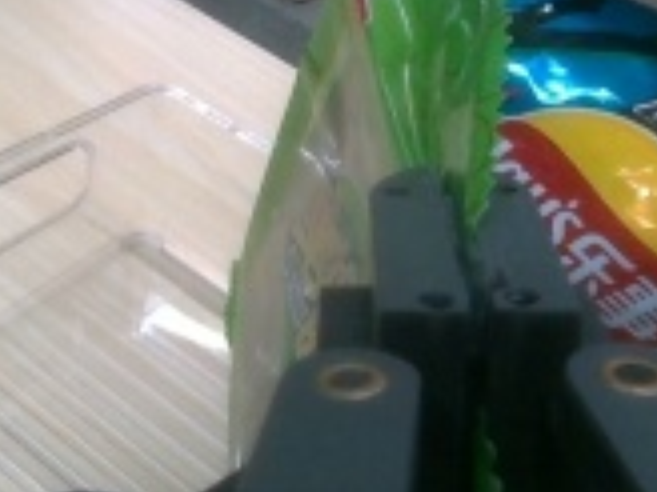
Operator: What depth would a depth sensor at the camera report for the surface at (406, 298) (cm)?
Robot: Somewhere near 8.0 centimetres.
Operator: Please tell me the depth of the surface at (414, 18) as seen from the camera. [cm]
Robot: Its depth is about 13.0 centimetres.
Operator: Does the camera see the surface at (546, 286) from a shorter distance than the surface at (266, 26)? (yes/no)
Robot: yes
Operator: Find the depth of the surface at (174, 322). [cm]
Robot: Around 34.6 centimetres.
Operator: What distance is the surface at (74, 146) from the camera at (cm)?
Robot: I'd estimate 30.0 centimetres.
